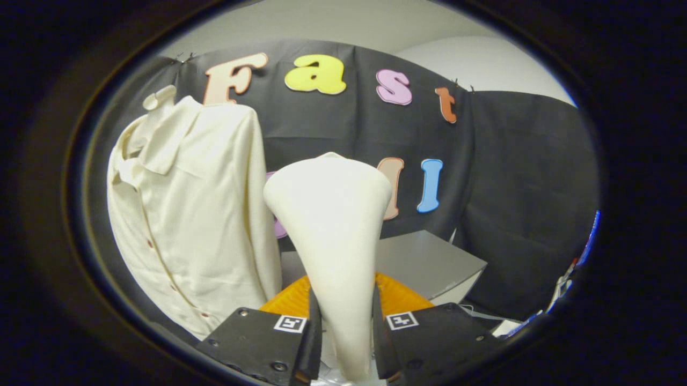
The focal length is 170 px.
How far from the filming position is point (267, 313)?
0.06 m

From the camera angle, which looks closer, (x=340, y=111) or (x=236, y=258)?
(x=236, y=258)

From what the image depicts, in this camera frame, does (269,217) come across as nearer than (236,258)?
No

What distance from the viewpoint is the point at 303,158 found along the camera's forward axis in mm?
570

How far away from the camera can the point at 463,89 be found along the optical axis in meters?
0.73

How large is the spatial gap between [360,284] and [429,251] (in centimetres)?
48.1

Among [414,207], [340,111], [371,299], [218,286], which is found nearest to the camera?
[371,299]

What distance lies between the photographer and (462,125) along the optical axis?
776 mm

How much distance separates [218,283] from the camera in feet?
0.56

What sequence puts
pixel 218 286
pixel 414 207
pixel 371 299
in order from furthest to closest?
pixel 414 207, pixel 218 286, pixel 371 299

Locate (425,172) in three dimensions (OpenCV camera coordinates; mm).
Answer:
(360, -131, 748)

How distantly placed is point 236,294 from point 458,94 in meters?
1.39

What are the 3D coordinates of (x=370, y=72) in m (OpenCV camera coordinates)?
(0.094, -0.627, 0.556)

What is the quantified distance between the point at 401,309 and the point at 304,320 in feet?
0.18

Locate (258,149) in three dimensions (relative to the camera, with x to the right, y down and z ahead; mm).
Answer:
(-124, -75, 208)

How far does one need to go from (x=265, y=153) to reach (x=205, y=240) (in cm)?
43.9

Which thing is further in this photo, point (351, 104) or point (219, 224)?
point (351, 104)

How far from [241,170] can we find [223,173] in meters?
0.03

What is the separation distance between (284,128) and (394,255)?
59.3 centimetres

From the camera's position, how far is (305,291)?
103mm

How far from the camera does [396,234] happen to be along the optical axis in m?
0.78

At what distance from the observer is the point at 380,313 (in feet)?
0.24

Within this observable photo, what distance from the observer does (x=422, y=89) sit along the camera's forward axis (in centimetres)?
64.8
